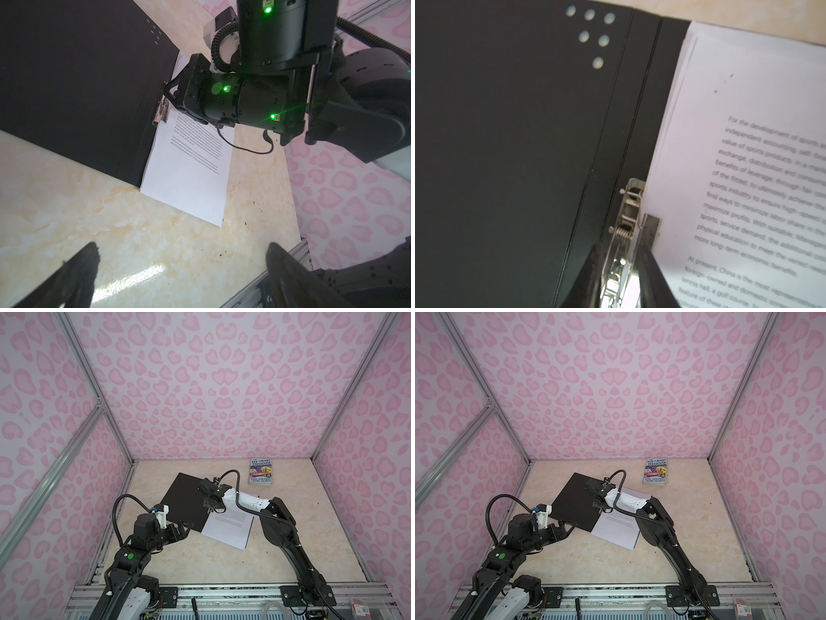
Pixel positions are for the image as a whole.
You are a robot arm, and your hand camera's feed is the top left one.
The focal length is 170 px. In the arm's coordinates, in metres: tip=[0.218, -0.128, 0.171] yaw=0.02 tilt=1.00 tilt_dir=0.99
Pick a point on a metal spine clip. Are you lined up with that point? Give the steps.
Metal spine clip: pixel (161, 112)
Where the gripper would land, going straight down: (90, 231)
Error right in the picture ≈ 0.092 m
Error up in the picture ≈ 0.184 m
Picture right, in the arm's axes = (cos(yaw), sin(yaw)) = (cos(0.02), sin(0.02)) = (1.000, 0.020)
Picture up, in the arm's axes = (-sin(yaw), cos(yaw)) = (-0.020, 1.000)
Move = error right * picture right + error up * picture up = 0.092 * (1.000, 0.020) + 0.184 * (-0.020, 1.000) = (0.088, 0.186) m
New position = tip + move = (0.218, -0.128) + (0.088, 0.186) = (0.306, 0.058) m
Distance to move = sqrt(0.088^2 + 0.186^2) = 0.206 m
Lined up (within 0.02 m)? 0.206 >= 0.02, so no
